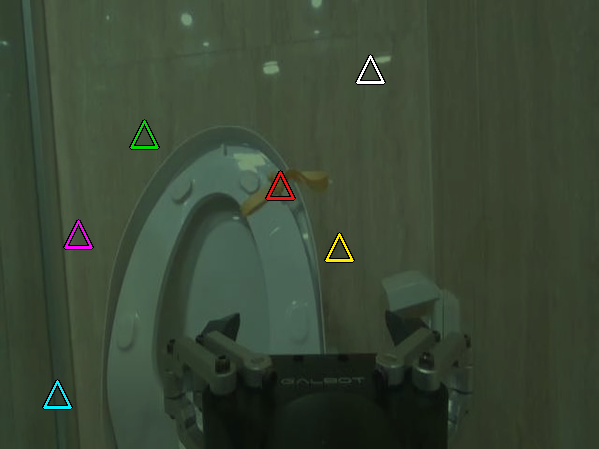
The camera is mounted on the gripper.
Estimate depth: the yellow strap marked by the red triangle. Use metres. ~0.525 m
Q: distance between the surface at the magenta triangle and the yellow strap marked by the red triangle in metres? ~0.694 m
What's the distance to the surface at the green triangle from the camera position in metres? ~0.842 m
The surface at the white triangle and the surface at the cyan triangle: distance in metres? ~1.106 m
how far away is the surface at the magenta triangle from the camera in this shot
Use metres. ~0.852 m
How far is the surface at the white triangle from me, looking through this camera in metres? ~0.794 m
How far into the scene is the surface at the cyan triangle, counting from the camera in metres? ~0.835 m
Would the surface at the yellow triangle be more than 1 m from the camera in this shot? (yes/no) no
